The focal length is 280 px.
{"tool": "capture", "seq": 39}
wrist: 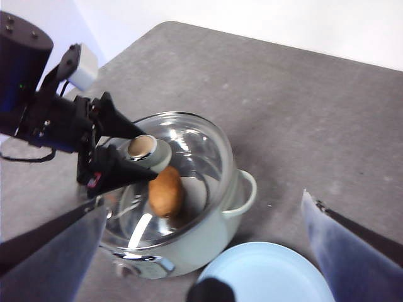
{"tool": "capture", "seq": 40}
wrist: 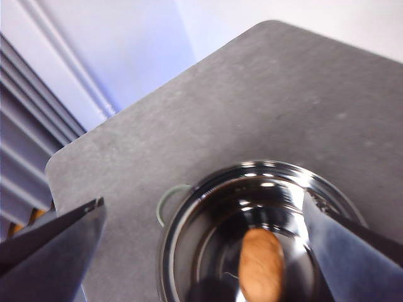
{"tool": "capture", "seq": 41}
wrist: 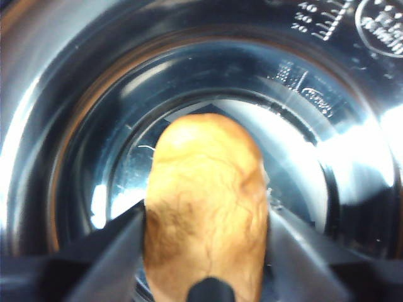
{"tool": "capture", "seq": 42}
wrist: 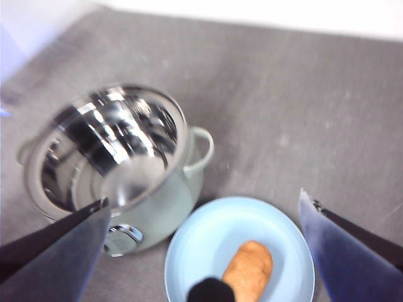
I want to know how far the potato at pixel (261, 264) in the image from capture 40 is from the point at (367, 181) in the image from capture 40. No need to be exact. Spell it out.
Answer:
two hundred fifty-three millimetres
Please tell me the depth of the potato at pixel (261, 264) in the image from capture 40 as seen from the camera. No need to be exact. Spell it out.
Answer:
three hundred thirty-three millimetres
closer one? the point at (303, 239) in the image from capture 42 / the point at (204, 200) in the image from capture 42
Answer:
the point at (303, 239) in the image from capture 42
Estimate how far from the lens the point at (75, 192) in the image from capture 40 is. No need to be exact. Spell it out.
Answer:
six hundred thirty-three millimetres
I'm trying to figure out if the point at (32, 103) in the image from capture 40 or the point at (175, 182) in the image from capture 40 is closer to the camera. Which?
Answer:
the point at (175, 182) in the image from capture 40
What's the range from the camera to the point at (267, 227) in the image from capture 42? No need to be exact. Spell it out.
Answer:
four hundred twenty-three millimetres
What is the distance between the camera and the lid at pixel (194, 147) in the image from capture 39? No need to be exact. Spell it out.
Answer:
five hundred four millimetres
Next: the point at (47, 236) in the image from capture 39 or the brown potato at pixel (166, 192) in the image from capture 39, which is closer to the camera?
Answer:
the point at (47, 236) in the image from capture 39
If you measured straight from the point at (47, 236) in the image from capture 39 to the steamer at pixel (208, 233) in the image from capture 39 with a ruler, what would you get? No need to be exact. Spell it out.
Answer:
three hundred eleven millimetres
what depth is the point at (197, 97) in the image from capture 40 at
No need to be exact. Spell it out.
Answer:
seven hundred twenty-three millimetres
